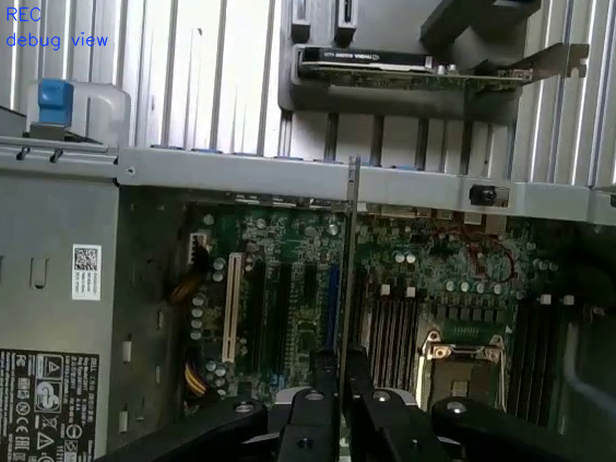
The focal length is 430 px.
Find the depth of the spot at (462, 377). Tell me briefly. 36.2cm, roughly.
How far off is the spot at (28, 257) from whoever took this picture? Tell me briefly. Looks like 19.4cm.
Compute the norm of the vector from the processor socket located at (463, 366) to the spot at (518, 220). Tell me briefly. Roughly 13.2cm.
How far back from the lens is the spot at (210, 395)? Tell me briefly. About 31.0cm from the camera.
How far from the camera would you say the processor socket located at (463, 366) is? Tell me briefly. Somewhere near 36.2cm.
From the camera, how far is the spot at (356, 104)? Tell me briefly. The spot at (356, 104) sits about 36.5cm away.
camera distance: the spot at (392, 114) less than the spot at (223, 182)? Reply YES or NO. NO
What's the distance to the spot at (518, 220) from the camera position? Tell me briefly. 36.3cm from the camera.
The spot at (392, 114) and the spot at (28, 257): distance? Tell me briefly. That's roughly 28.8cm.
